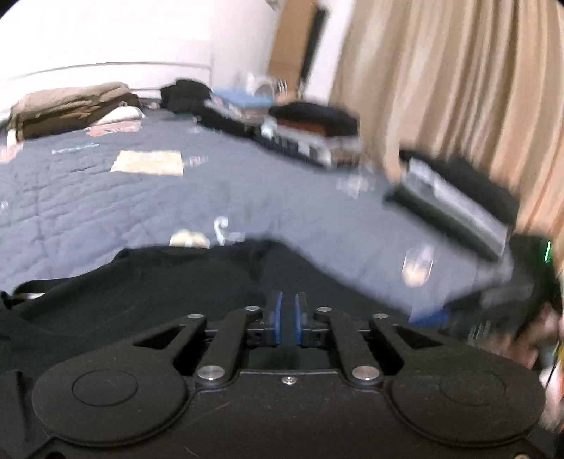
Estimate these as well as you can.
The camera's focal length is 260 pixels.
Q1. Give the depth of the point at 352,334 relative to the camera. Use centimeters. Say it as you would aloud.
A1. eight centimetres

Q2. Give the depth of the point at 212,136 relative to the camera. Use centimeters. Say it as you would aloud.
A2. ninety-five centimetres

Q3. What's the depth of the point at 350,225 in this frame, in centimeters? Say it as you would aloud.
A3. fifty-one centimetres

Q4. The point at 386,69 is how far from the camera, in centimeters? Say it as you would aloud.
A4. one hundred twenty-eight centimetres

